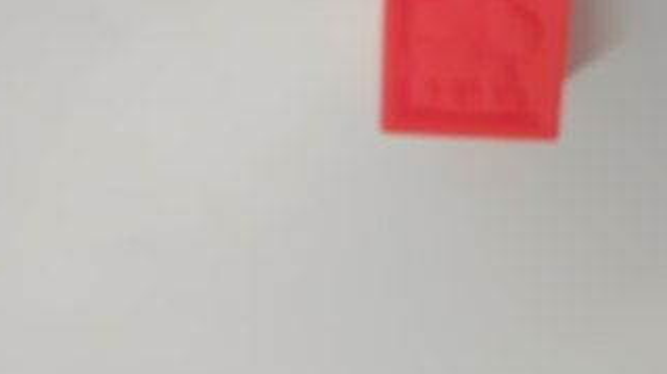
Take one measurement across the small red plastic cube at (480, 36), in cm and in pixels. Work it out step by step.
Physical size ≈ 5.4 cm
Endpoints: (388, 32), (567, 41)
Apparent size = √((567 − 388)² + (41 − 32)²) = 179 px
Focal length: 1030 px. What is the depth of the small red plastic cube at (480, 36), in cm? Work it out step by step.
Depth = focal length × physical size ÷ apparent size = 1030 × 5.4 ÷ 179 = 31.1 cm
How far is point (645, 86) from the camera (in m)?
0.36
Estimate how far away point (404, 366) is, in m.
0.39
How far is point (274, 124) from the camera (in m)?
0.36
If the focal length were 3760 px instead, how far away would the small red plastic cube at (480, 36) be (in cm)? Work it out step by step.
Depth = focal length × physical size ÷ apparent size = 3760 × 5.4 ÷ 179 = 113.4 cm
